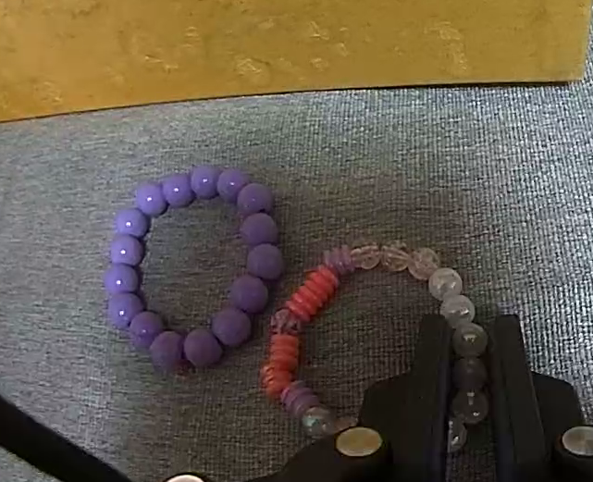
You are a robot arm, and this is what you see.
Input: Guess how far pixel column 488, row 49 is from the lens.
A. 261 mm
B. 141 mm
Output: B.
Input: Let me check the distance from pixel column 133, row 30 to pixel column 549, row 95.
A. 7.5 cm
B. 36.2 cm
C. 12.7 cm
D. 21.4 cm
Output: C.
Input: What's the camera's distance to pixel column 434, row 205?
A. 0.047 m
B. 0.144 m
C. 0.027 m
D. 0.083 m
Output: B.
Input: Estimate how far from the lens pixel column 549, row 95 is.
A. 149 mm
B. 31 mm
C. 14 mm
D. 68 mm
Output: A.
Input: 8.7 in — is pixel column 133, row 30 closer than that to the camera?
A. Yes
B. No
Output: A.
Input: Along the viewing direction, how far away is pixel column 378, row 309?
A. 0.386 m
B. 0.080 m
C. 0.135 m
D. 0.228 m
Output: C.
